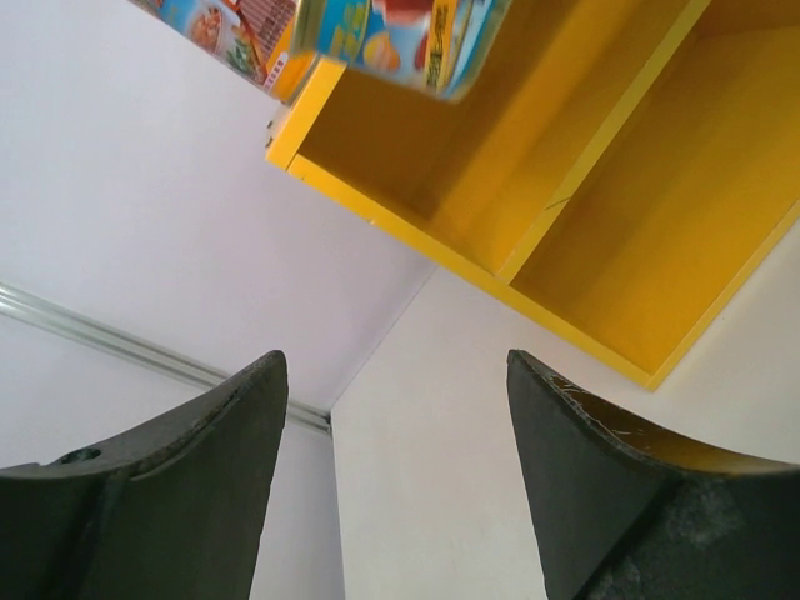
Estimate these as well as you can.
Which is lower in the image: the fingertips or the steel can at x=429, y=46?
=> the fingertips
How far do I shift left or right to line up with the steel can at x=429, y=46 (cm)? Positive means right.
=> 0.9
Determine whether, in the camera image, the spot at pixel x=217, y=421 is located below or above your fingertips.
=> below
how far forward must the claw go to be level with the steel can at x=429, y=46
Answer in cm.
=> 5.2
